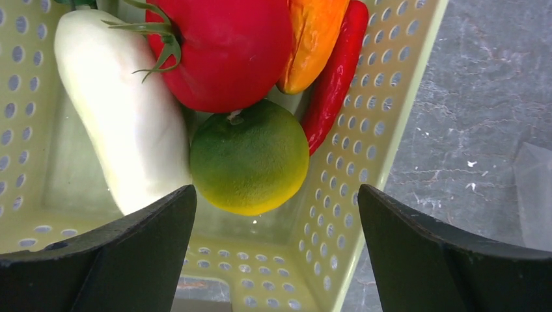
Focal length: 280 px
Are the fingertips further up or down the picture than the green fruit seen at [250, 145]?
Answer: down
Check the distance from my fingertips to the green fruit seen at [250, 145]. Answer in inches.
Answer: 1.1 in
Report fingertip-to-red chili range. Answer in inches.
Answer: 3.5 in
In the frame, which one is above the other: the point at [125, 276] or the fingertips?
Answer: the fingertips
